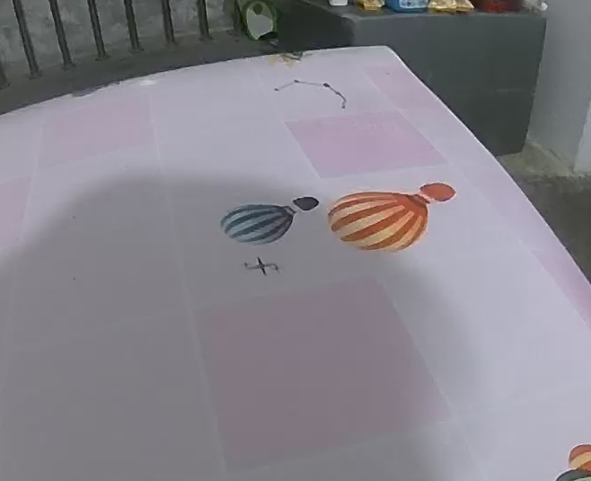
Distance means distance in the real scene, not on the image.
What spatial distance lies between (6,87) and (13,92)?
104 mm

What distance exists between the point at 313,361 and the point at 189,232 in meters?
0.122

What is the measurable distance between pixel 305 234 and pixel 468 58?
3.356 ft

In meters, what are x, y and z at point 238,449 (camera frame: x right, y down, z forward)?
(-0.022, 0.082, 0.206)

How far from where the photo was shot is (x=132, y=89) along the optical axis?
50.9cm

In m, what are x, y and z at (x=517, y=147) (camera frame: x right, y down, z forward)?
(0.592, -0.276, 1.406)

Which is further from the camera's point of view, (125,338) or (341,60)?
(341,60)

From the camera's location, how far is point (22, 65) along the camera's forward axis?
2162 millimetres

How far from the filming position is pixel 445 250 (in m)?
0.310

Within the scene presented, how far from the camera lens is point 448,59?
1151 mm

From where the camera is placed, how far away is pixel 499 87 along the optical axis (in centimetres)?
125.6

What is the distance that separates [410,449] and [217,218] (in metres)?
0.185

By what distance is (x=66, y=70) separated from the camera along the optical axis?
85.24 inches

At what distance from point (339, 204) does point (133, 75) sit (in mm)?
1895

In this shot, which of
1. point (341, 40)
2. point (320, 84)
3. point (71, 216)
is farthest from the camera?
point (341, 40)

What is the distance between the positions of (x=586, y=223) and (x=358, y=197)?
104.9cm

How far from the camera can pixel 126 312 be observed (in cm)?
27.0

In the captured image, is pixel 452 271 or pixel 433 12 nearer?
pixel 452 271

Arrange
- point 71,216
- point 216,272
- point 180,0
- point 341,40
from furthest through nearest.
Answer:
point 180,0, point 341,40, point 71,216, point 216,272

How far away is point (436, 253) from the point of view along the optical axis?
307mm

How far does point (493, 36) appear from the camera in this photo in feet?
3.816

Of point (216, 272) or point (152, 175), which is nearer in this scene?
point (216, 272)

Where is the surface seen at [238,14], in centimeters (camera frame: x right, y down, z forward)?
(-23.2, -103.8, 236.0)
